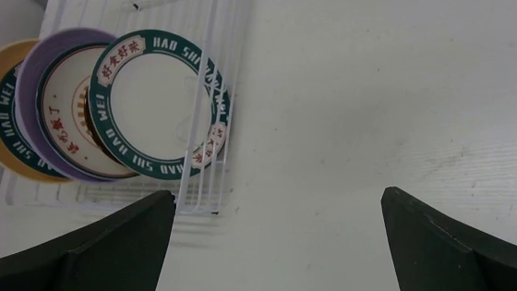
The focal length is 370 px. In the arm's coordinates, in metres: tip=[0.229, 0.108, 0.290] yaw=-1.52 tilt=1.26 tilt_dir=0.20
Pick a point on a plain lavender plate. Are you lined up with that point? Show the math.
Plain lavender plate: at (63, 41)
Spot straight below the gripper: (392, 248)
Gap right in the picture ≈ -0.328 m
Gap up in the picture ≈ 0.239 m
Picture right, in the arm's axes = (cos(yaw), sin(yaw)) = (cos(-1.52), sin(-1.52)) = (0.051, -0.999)
Picture up, in the arm's axes = (-sin(yaw), cos(yaw)) = (0.999, 0.051)
Move = gap right × picture right + gap up × picture up = -0.328 × (0.051, -0.999) + 0.239 × (0.999, 0.051) = (0.222, 0.340) m
Goal = tip + move = (0.229, 0.108) + (0.222, 0.340) = (0.451, 0.448) m
Distance to move = √(0.222² + 0.340²) = 0.406 m
Lined up (within 0.02 m)? 0.406 ≥ 0.02, so no
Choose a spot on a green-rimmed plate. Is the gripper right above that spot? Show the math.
Green-rimmed plate: at (143, 84)
Spot straight below the gripper: (392, 248)
Gap right in the picture ≈ -0.245 m
Gap up in the picture ≈ 0.187 m
Picture right, in the arm's axes = (cos(yaw), sin(yaw)) = (cos(-1.52), sin(-1.52)) = (0.051, -0.999)
Picture up, in the arm's axes = (-sin(yaw), cos(yaw)) = (0.999, 0.051)
Move = gap right × picture right + gap up × picture up = -0.245 × (0.051, -0.999) + 0.187 × (0.999, 0.051) = (0.174, 0.254) m
Goal = tip + move = (0.229, 0.108) + (0.174, 0.254) = (0.403, 0.362) m
Distance to move = √(0.174² + 0.254²) = 0.308 m
Lined up (within 0.02 m)? 0.308 ≥ 0.02, so no
